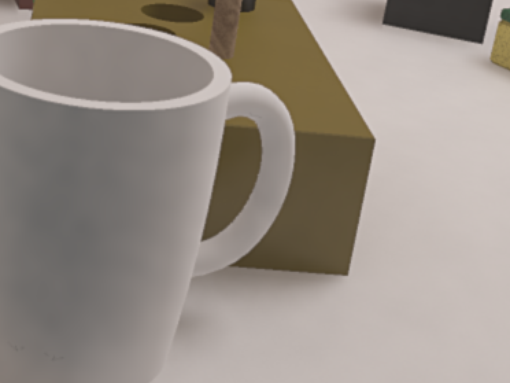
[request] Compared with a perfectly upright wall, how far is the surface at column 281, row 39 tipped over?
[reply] 90 degrees.
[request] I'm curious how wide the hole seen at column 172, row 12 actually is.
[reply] 1.1 inches.
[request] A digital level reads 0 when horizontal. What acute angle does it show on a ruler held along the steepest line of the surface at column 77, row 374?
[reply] 81 degrees.
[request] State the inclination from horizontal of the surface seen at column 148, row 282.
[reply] 85 degrees.
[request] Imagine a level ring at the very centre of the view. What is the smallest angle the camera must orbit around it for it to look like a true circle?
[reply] 66 degrees.
